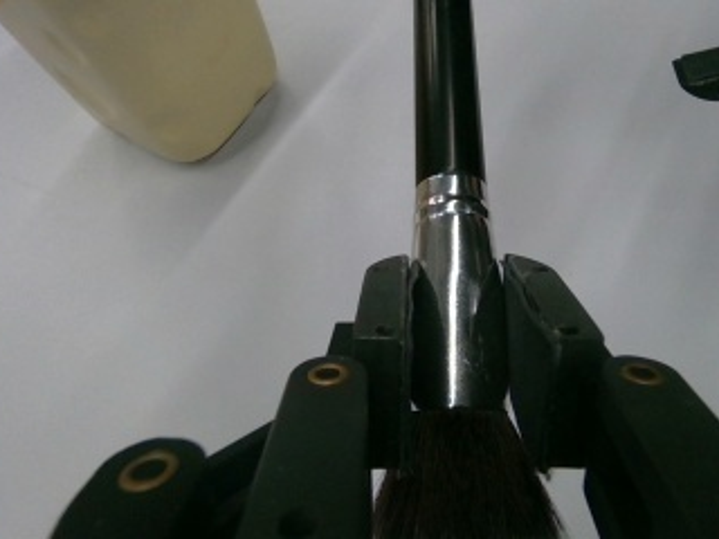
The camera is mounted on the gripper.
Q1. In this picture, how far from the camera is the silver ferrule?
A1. 81 mm

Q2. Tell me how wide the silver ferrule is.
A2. 15 mm

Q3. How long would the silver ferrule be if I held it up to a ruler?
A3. 41 mm

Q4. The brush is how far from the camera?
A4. 70 mm

